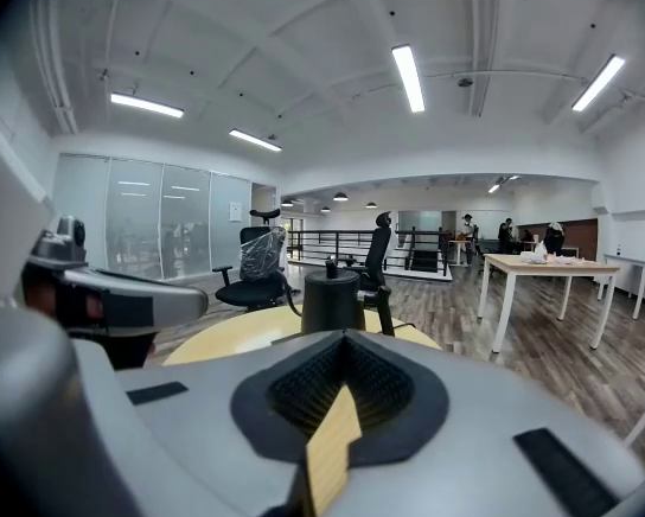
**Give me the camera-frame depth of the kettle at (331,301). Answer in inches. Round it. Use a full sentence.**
Along the camera's viewing axis, the kettle at (331,301) is 12 inches out.

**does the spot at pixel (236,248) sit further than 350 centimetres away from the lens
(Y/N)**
Y

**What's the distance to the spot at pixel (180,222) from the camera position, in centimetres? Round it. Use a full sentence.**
Along the camera's viewing axis, the spot at pixel (180,222) is 341 centimetres out.

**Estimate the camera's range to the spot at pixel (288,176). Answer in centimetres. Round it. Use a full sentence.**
The spot at pixel (288,176) has a depth from the camera of 519 centimetres.

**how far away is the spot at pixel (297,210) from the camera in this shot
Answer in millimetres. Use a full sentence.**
From where the picture was taken, the spot at pixel (297,210) is about 5769 millimetres away.

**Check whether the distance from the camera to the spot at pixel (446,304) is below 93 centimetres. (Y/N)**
N

